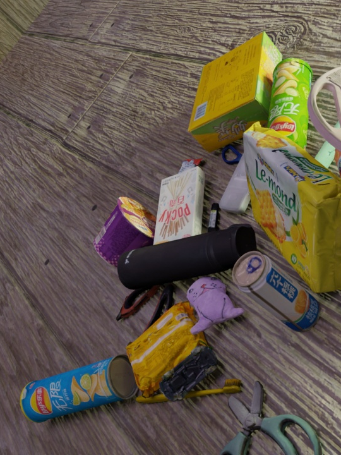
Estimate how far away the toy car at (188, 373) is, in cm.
81.8
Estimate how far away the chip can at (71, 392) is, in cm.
94.5
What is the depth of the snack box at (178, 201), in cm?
103.8
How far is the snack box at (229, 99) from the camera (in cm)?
111.0
